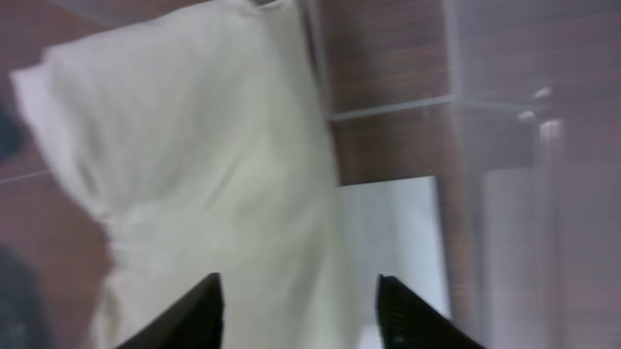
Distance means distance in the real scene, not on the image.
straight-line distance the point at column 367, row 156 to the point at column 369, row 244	5.5 centimeters
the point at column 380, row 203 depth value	19.0 centimeters
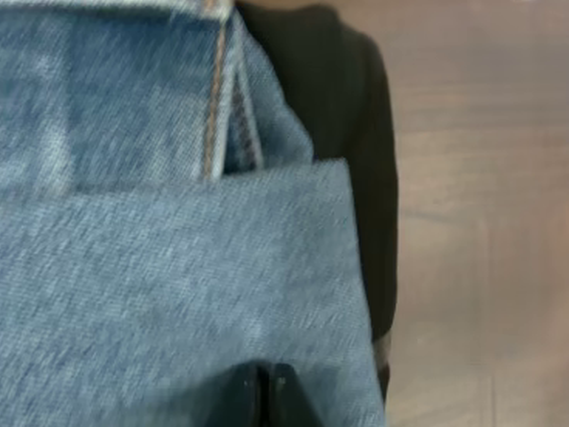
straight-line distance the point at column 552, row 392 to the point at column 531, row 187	12.5 centimeters
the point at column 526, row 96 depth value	29.0 centimeters
